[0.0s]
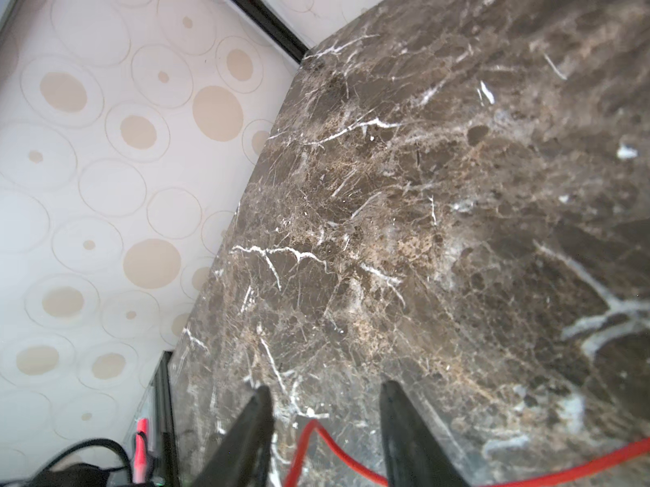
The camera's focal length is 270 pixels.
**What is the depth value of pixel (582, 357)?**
12.5 cm

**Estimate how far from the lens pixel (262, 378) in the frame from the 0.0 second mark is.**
31.1 cm

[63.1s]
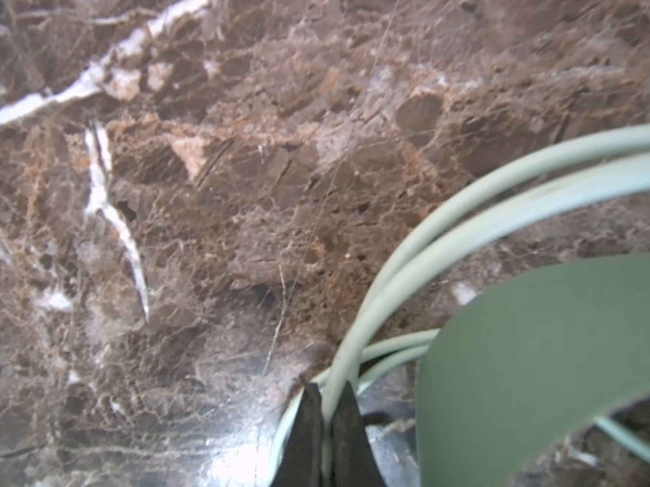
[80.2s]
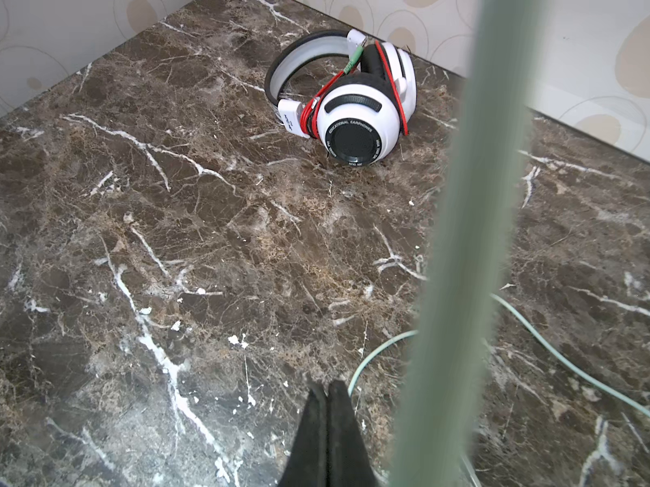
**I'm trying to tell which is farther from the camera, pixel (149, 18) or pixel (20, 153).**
pixel (149, 18)

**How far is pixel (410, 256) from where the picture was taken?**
31.3 cm

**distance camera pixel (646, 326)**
27.7 cm

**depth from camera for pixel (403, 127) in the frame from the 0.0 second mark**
27.0 cm

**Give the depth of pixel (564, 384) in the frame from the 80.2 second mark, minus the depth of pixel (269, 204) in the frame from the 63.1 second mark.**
15.6 cm

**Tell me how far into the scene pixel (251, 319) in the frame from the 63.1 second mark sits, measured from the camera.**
10.8 cm

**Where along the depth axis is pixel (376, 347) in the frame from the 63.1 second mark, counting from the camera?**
10.4 cm

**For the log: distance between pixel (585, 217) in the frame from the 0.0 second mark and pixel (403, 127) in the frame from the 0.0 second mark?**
17.1 cm

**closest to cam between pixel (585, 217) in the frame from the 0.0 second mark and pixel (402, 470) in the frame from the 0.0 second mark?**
pixel (402, 470) in the frame from the 0.0 second mark

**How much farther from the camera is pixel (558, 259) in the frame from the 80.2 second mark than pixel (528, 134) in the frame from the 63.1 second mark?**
21.4 cm

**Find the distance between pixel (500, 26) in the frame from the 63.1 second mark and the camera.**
9.1 cm

